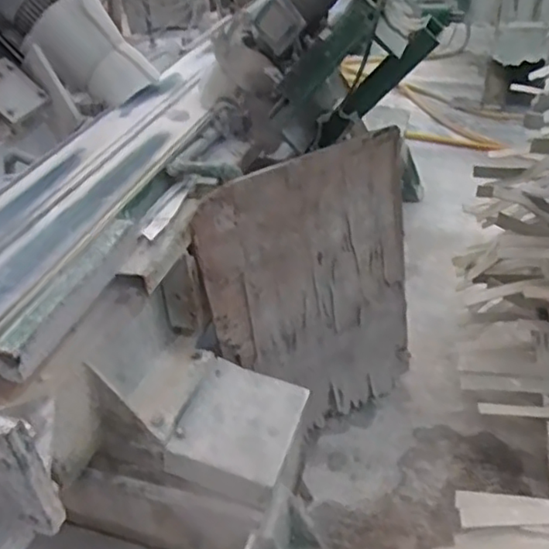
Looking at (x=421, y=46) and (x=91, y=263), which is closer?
(x=91, y=263)

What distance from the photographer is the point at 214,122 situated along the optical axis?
1.562m

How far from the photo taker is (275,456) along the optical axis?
1.187 metres

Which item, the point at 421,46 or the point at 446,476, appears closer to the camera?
the point at 421,46

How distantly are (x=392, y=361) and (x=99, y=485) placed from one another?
85.7 centimetres

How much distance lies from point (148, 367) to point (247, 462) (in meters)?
0.309

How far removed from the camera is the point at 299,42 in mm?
1408

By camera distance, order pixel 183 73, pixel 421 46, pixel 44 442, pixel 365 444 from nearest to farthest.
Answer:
pixel 44 442 → pixel 421 46 → pixel 365 444 → pixel 183 73

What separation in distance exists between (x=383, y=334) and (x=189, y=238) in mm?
665

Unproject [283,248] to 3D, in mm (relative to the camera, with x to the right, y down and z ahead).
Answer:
(21, -59, 1414)

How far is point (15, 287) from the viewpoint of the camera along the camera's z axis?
1037mm

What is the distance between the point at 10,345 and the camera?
0.897 m

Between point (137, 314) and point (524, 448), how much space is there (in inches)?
41.87

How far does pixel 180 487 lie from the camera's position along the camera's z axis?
4.045 feet

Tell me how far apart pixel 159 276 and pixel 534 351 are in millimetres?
923

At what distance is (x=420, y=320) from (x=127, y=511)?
1.132 metres

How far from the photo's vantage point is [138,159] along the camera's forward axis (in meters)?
1.388

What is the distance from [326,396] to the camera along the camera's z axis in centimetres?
162.4

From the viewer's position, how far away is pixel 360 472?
1561 millimetres

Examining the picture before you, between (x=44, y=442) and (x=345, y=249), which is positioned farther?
(x=345, y=249)

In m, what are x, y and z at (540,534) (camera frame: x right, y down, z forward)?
(0.481, 0.471, 1.116)

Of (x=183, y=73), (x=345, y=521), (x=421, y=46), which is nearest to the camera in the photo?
(x=421, y=46)

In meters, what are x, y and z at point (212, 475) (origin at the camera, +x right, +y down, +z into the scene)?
(-0.121, 0.393, 1.194)
